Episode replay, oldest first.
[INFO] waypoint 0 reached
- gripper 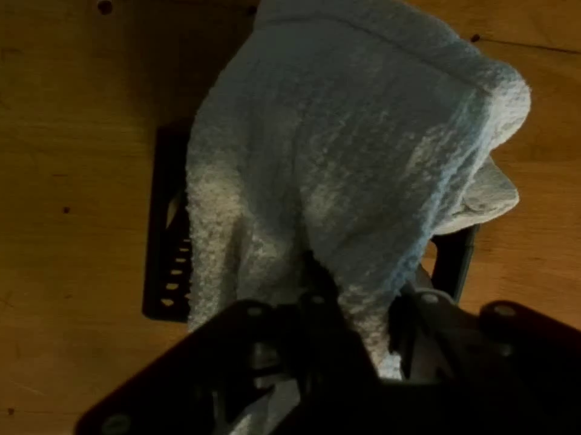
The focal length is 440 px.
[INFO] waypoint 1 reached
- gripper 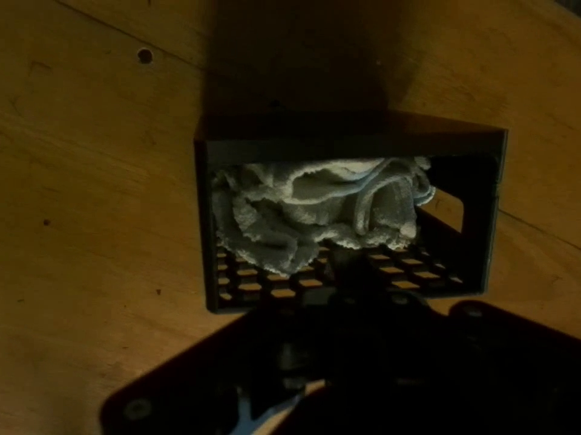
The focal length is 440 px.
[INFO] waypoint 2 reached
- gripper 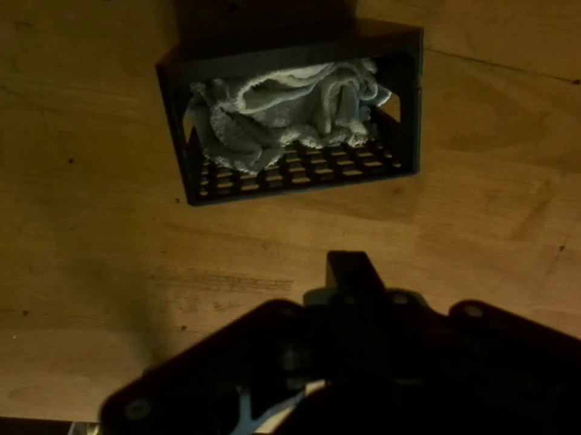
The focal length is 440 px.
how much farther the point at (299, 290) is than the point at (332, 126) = 145 mm
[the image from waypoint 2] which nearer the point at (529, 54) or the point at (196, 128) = The point at (196, 128)
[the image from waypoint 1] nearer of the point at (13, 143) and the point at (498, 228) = The point at (13, 143)
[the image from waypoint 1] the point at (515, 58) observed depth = 325 mm
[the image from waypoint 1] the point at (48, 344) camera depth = 332 mm
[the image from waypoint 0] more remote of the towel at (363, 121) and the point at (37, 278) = The point at (37, 278)
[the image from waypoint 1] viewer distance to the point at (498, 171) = 203 mm
